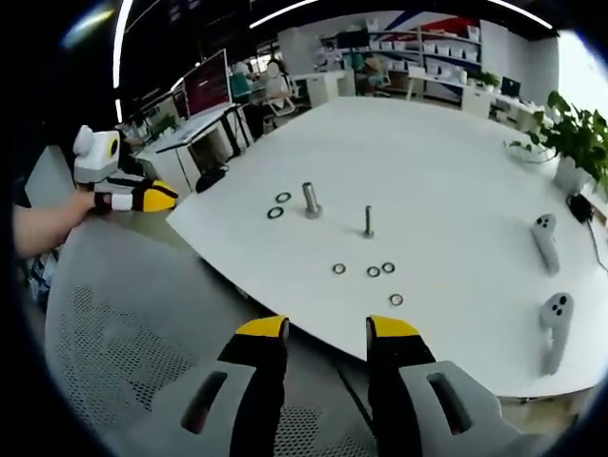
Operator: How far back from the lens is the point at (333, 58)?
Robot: approximately 352.6 cm
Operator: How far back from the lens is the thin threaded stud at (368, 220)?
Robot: approximately 29.1 cm
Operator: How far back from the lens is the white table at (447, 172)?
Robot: approximately 37.7 cm
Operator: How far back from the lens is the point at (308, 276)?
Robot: approximately 29.5 cm
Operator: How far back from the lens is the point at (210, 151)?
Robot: approximately 211.5 cm
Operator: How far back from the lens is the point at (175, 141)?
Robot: approximately 56.9 cm
